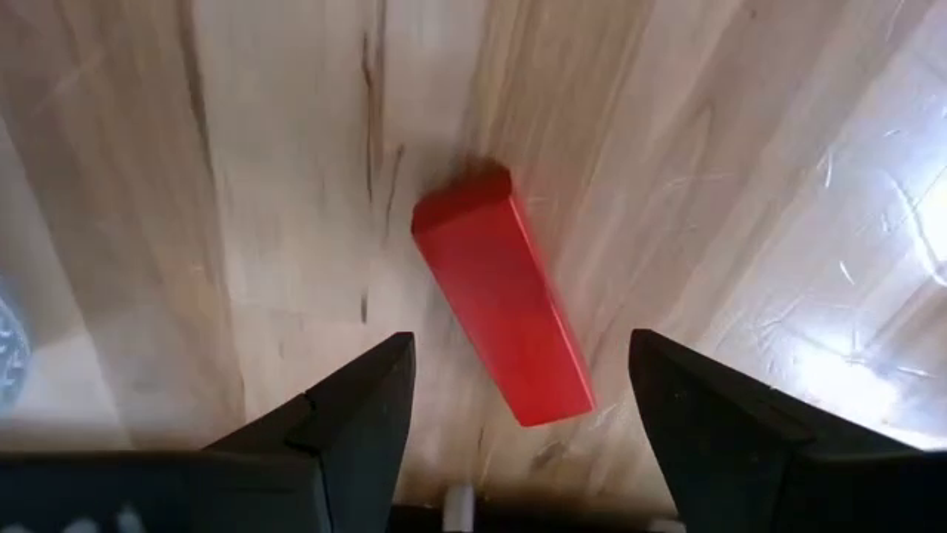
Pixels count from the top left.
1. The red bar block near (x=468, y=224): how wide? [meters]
0.024m
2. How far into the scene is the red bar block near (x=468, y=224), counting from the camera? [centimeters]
10.6cm
